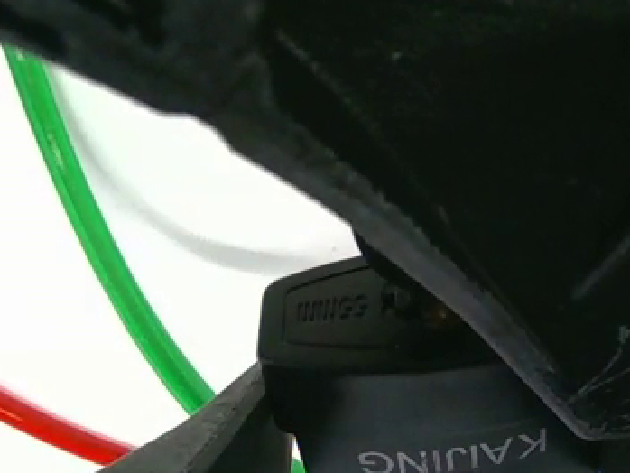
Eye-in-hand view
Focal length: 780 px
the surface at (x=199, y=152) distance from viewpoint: 33.1 cm
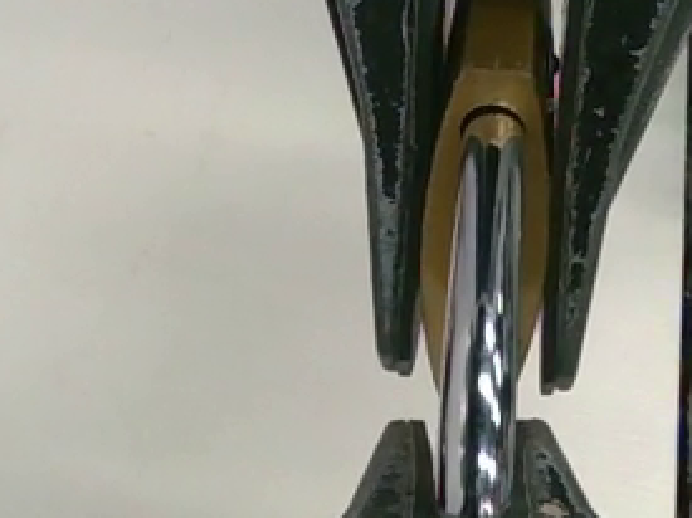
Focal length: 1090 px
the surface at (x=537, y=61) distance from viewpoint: 13.9 cm
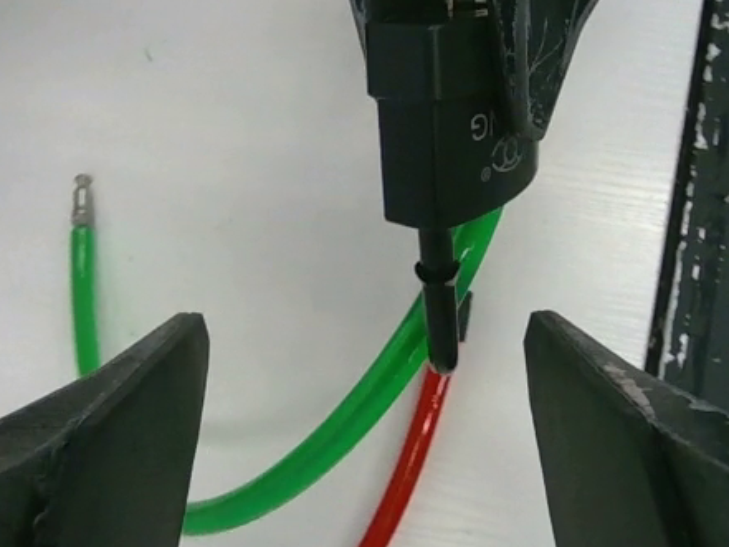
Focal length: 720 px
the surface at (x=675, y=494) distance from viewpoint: 7.7 cm
